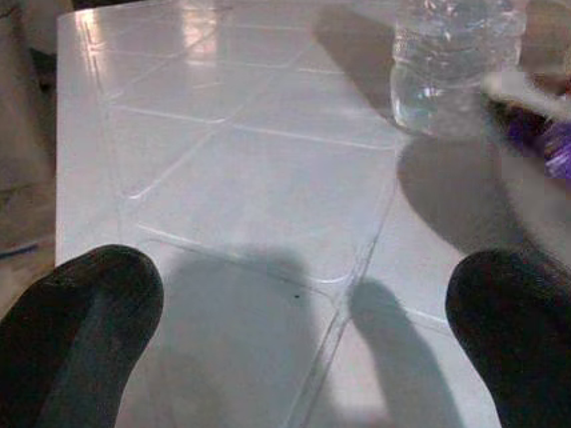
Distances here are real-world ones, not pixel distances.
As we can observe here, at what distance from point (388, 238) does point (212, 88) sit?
8.34 inches

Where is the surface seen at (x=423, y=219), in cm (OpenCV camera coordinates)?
(5.5, 0.2, 21.9)

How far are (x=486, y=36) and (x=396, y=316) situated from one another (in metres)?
0.152

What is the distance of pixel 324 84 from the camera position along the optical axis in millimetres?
367

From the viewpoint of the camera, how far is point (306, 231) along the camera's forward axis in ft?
0.708

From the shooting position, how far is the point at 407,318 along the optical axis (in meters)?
0.170

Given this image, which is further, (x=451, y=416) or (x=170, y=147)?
(x=170, y=147)

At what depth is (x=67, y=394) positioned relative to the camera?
0.065 m

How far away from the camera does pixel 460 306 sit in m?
0.100

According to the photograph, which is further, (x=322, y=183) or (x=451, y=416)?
(x=322, y=183)

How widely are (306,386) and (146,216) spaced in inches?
4.56

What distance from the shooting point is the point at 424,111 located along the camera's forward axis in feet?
0.915

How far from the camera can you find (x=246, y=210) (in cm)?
23.3

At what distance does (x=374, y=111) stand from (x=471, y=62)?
0.070m

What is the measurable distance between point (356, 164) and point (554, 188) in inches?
4.43

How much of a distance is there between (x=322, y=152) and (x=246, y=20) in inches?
12.67

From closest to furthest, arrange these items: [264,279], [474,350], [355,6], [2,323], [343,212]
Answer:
[2,323] < [474,350] < [264,279] < [343,212] < [355,6]

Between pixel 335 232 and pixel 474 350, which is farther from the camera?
pixel 335 232

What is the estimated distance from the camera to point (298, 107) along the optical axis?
1.096 feet

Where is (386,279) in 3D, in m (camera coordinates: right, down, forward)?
(0.035, 0.023, 0.188)

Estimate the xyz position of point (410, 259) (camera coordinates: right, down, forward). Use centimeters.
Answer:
(4.5, 1.7, 19.7)

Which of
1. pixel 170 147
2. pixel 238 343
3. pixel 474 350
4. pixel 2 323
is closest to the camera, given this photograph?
pixel 2 323

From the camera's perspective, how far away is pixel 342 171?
0.258 metres
